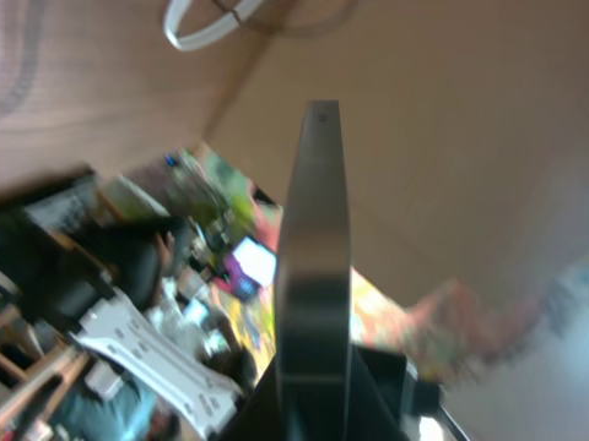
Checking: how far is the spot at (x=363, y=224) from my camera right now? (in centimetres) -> 89.9cm.
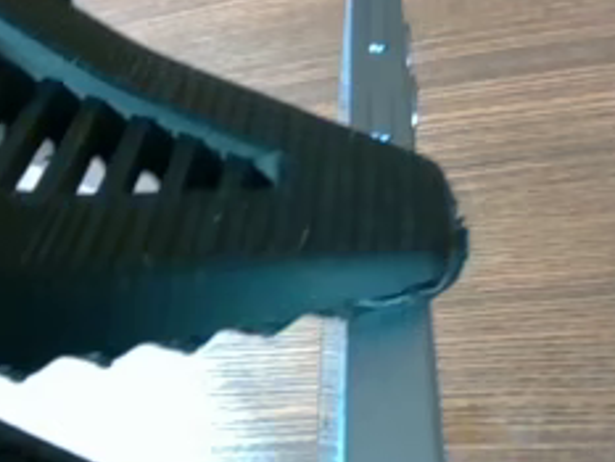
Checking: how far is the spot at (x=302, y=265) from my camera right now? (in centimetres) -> 7.1cm.
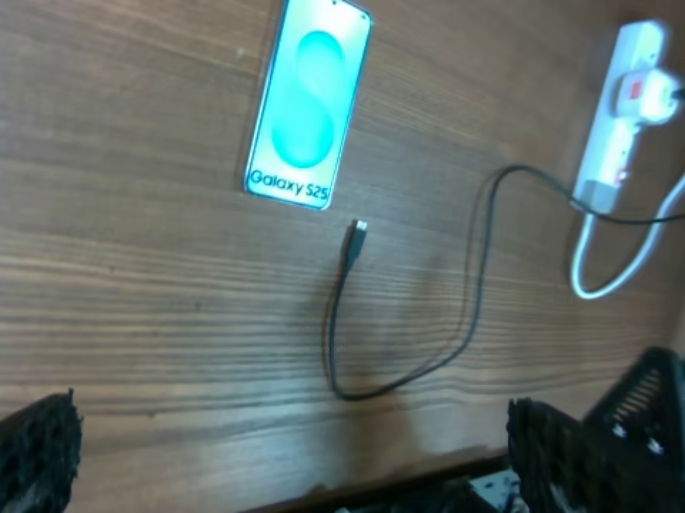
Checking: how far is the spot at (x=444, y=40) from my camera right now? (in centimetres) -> 39.3cm.
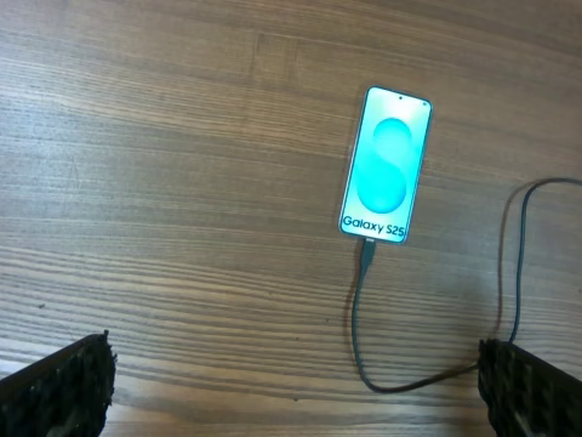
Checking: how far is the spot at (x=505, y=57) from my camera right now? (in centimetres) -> 40.8cm.
